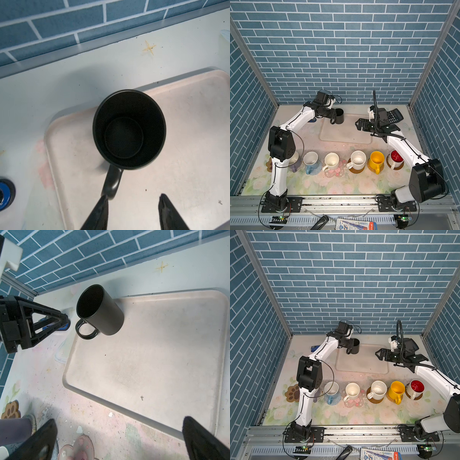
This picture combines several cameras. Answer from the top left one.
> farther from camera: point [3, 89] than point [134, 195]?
yes
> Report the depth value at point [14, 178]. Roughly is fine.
approx. 217 millimetres
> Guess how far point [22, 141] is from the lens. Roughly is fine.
approx. 231 millimetres
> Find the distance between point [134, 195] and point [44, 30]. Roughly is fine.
approx. 303 millimetres
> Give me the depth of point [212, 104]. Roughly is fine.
approx. 252 millimetres
